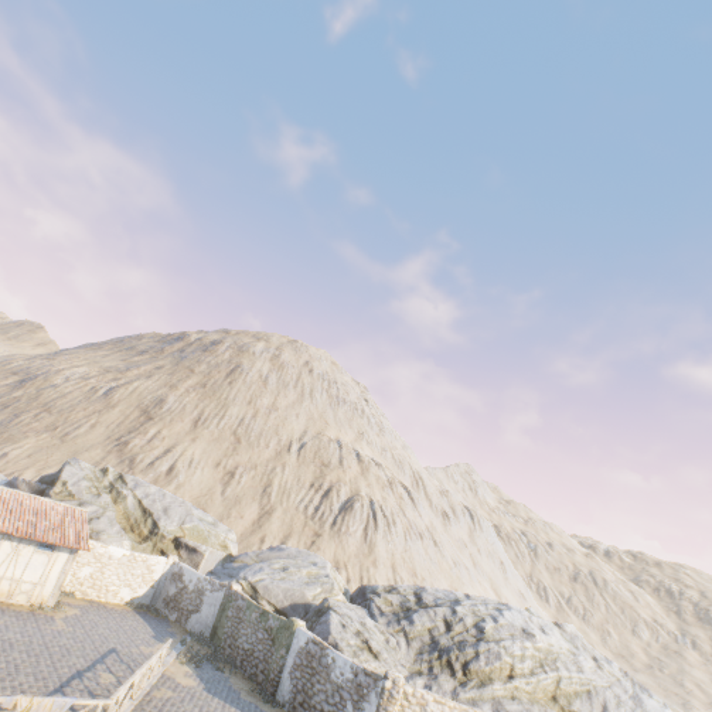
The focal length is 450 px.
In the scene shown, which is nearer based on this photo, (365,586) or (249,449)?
(365,586)

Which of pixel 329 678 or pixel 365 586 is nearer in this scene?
pixel 329 678

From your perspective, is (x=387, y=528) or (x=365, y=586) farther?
(x=387, y=528)

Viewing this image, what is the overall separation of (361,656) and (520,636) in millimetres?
9991

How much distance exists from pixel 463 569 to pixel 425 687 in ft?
164

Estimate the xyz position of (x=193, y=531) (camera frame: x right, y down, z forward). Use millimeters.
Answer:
(-11880, 12997, 31594)

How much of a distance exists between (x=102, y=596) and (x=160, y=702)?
505 inches

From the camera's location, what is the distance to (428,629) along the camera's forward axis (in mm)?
23696

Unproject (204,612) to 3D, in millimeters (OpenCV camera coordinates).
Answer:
(-8703, 14844, 24482)

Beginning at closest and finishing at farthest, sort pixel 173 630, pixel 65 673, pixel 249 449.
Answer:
pixel 65 673, pixel 173 630, pixel 249 449

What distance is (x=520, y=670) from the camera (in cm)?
2157

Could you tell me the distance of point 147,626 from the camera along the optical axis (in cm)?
2277

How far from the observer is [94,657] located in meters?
16.7

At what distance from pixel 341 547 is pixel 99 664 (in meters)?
36.2

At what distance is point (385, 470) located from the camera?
7387 cm

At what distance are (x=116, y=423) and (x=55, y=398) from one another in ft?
37.4

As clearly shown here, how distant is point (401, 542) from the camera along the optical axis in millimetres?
56046

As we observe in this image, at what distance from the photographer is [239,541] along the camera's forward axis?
4631cm

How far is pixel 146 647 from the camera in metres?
19.6

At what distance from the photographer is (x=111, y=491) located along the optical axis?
106 feet

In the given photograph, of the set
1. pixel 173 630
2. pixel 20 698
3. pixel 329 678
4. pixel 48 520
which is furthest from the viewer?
pixel 173 630

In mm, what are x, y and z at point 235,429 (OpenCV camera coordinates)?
(-18218, 11621, 66985)

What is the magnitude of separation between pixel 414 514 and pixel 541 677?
149 ft
